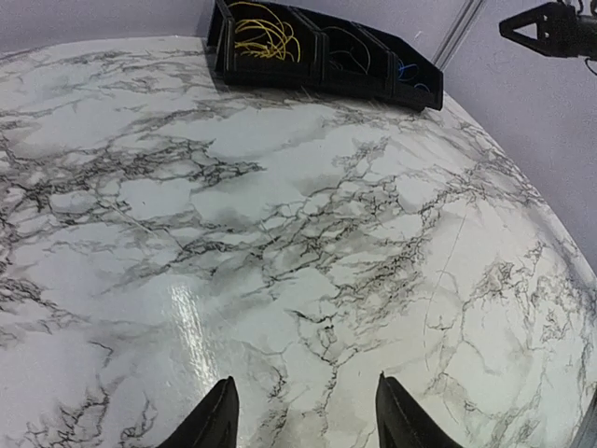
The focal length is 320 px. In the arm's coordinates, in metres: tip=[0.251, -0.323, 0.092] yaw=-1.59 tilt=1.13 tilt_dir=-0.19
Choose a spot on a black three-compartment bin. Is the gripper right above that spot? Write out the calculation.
Black three-compartment bin: pixel (270, 44)
Spot straight below the gripper: (257, 414)
Error right in the picture ~ -0.032 m, ignoring height (the point only appears right of the landing spot because of the viewpoint)
Error up in the picture ~ 0.409 m
Picture right, in the arm's axes = (cos(yaw), sin(yaw)) = (cos(-1.59), sin(-1.59)) = (-0.019, -1.000)
Picture up, in the arm's axes = (-sin(yaw), cos(yaw)) = (1.000, -0.019)
Move = error right * picture right + error up * picture up = -0.032 * (-0.019, -1.000) + 0.409 * (1.000, -0.019) = (0.410, 0.024) m
Target = tip + move = (0.251, -0.323) + (0.410, 0.024) = (0.661, -0.299) m
Length of the move = sqrt(0.410**2 + 0.024**2) = 0.411 m
Lined up (within 0.02 m)? 0.411 >= 0.02, so no
